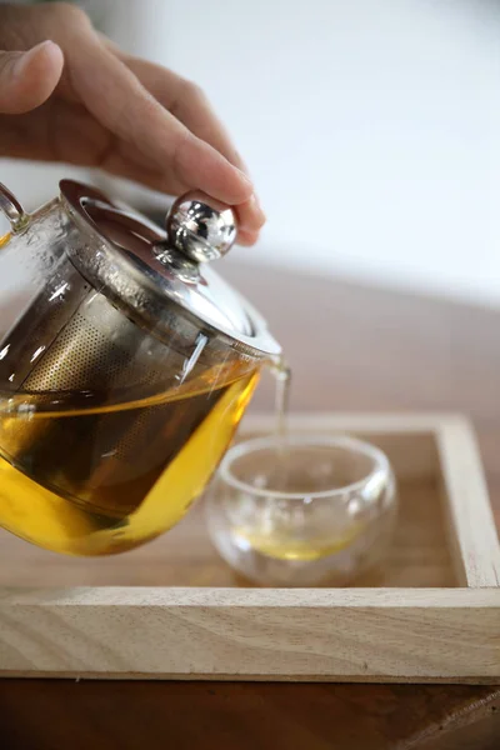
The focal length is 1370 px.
Operator: How far is the lid knob at [201, 226] from where the picture was taken?
Robot: 47 centimeters
Operator: For this image, determine the depth of the teapot lid at [164, 263].
Robot: 46 centimeters
Operator: How far apart, point to point, are the surface at [34, 223] and the glass cup at [301, 510]?
Robot: 15 centimeters
Operator: Is the glass cup at [301, 510] less than 100 centimeters away from where the picture was taken? Yes or no?
Robot: yes
Operator: From this vantage point, how far off is the surface at [161, 180]?
Robot: 56 centimeters
Operator: Next: depth of the surface at [406, 488] minus depth of the surface at [34, 223].
Robot: 14 centimeters
